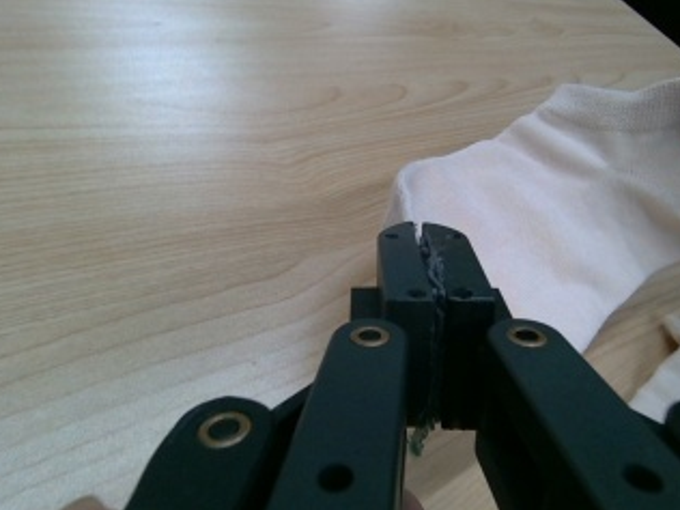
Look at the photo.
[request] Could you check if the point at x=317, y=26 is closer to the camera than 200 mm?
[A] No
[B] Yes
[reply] [A]
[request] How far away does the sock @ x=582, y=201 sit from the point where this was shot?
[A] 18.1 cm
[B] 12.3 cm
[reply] [A]
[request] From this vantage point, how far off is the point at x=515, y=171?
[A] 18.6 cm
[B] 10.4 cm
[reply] [A]
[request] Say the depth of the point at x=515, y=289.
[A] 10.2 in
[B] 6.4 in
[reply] [B]
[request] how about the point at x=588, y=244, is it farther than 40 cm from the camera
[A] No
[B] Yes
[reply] [A]
